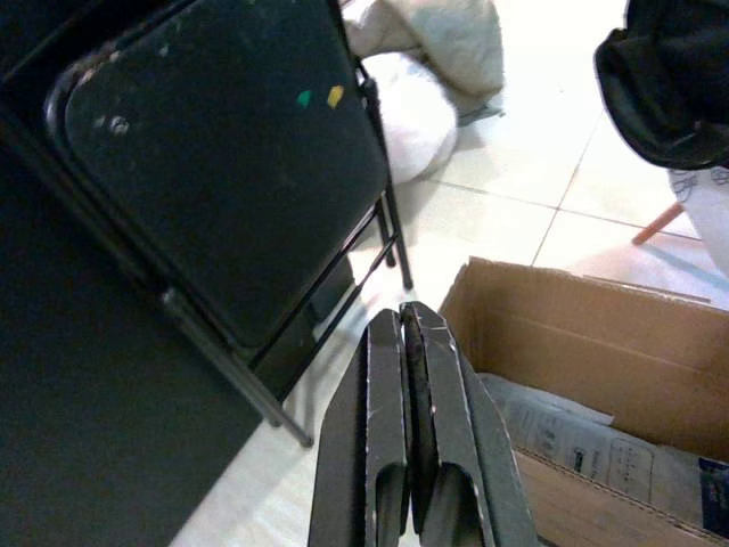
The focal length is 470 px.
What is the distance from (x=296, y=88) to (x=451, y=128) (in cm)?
64.9

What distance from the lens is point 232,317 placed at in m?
0.550

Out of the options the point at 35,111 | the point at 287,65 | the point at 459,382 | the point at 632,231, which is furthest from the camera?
the point at 632,231

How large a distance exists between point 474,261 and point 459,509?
467 millimetres

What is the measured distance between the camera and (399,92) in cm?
105.0

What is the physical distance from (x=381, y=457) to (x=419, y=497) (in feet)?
0.034

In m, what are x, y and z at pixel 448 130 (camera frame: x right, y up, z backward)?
(0.192, 0.336, -1.106)

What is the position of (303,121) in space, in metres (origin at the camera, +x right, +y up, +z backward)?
(-0.078, 0.184, -0.572)

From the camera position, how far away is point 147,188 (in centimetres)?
42.9

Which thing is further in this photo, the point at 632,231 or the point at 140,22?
the point at 632,231

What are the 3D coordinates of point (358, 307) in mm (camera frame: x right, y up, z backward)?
(-19, -75, -1017)

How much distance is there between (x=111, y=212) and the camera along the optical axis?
41.1 centimetres

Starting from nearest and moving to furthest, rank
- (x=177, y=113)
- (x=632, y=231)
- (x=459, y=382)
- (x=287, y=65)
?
(x=459, y=382) → (x=177, y=113) → (x=287, y=65) → (x=632, y=231)

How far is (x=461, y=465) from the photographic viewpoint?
6.6 centimetres

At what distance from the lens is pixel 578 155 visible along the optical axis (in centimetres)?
115.4

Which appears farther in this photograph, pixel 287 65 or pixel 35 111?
pixel 287 65

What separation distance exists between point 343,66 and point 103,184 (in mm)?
346

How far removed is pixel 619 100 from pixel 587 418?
43.2cm

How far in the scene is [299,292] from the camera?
0.638 meters

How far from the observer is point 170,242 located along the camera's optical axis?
46.1 cm

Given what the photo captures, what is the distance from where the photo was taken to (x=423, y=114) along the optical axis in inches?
41.58

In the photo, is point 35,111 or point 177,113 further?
point 177,113

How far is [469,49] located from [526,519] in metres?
1.200
